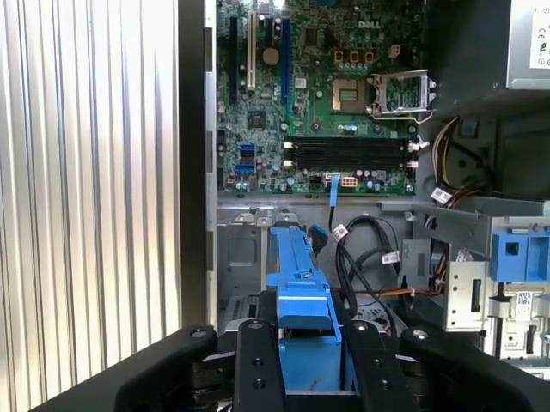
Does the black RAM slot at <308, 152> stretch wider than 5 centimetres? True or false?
False
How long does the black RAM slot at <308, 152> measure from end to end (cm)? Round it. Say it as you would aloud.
Fourteen centimetres
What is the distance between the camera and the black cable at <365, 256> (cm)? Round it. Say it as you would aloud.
Forty-one centimetres
